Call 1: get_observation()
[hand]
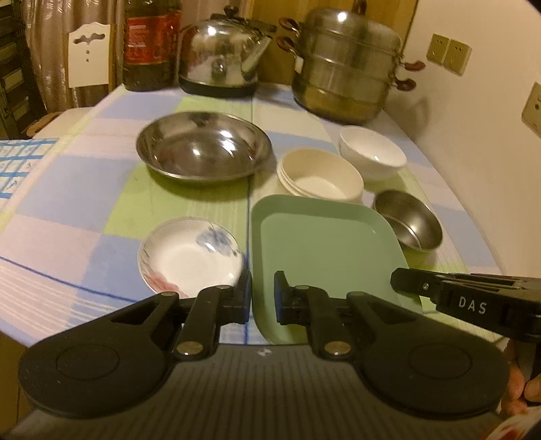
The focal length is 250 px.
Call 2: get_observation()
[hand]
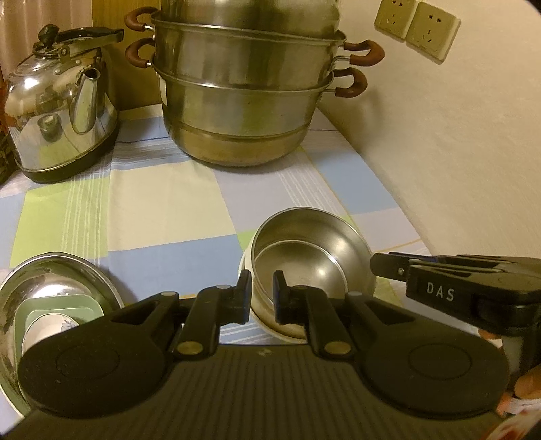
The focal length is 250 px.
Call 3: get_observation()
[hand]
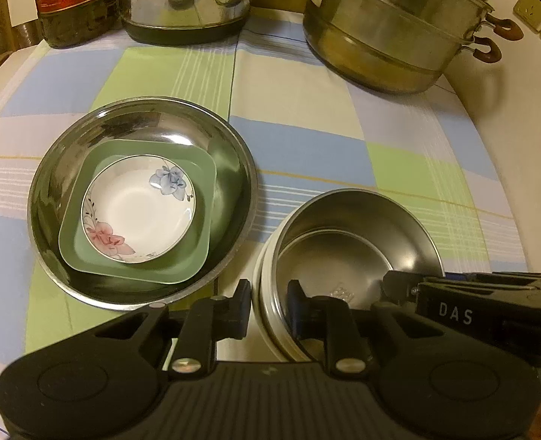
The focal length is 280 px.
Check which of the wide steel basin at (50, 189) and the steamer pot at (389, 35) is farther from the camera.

The more distant is the steamer pot.

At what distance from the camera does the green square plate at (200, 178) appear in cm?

The camera is 25.8 cm from the green square plate at (200, 178).

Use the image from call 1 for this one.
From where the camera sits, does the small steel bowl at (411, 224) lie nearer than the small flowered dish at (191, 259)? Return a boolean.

False

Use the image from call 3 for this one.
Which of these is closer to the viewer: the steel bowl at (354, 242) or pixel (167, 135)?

It looks like the steel bowl at (354, 242) is nearer.

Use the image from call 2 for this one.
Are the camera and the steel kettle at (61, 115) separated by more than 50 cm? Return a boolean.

False

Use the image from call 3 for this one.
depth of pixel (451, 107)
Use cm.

Maybe 43.2 cm.

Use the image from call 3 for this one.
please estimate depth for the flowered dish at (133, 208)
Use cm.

23.3 cm from the camera.

